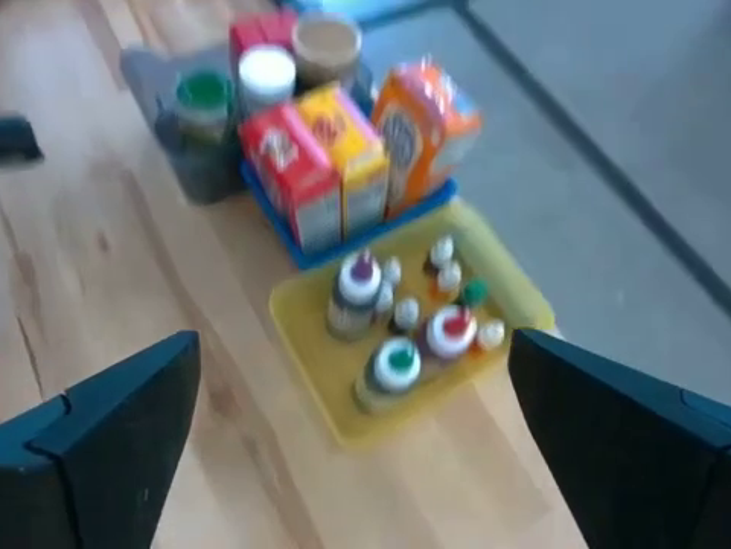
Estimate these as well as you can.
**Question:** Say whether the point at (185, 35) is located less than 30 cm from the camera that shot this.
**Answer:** no

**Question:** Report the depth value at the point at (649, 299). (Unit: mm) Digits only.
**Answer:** 1451

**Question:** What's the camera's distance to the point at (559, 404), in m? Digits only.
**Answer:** 0.093

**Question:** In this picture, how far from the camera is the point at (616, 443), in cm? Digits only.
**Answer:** 7.9

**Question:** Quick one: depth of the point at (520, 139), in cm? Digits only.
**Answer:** 162.4

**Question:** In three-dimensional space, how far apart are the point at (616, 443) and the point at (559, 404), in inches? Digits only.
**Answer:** 0.6

